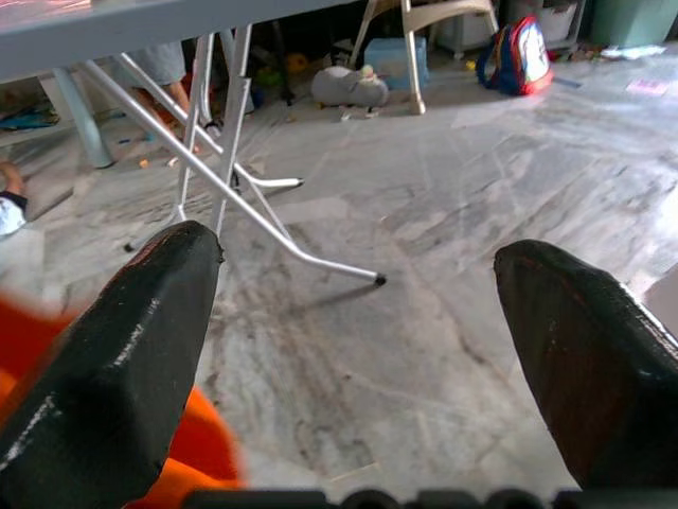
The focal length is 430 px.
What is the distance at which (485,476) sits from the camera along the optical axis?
795 mm

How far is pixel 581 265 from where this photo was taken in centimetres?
7.9

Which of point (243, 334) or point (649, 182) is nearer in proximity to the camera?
point (243, 334)

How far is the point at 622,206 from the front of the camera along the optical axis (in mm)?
1280

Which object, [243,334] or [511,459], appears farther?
[243,334]

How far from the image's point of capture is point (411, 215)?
134.5cm

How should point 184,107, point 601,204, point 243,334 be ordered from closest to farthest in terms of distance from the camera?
point 243,334, point 601,204, point 184,107

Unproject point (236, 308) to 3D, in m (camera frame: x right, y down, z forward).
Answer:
(-0.271, 0.152, 1.137)

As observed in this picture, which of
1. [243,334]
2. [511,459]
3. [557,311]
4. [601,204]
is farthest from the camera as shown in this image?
[601,204]

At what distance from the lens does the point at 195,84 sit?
105.5 cm

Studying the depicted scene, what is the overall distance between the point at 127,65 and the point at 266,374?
790 millimetres

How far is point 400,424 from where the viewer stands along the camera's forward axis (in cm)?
87.7

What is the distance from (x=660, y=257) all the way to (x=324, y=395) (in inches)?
36.93

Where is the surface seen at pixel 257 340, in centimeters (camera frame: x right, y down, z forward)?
(-19.9, 22.1, 105.4)

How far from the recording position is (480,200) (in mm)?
1365

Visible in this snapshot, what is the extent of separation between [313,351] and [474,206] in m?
0.699

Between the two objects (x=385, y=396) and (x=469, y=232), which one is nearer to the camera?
(x=385, y=396)

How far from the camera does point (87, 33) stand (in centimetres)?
47.1

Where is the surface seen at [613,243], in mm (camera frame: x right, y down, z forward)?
(751, -20, 1169)

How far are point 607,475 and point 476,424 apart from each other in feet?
2.913

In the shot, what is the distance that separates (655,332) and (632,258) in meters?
1.286

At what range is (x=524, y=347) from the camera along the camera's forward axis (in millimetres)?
90

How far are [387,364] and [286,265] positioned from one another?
1.398ft
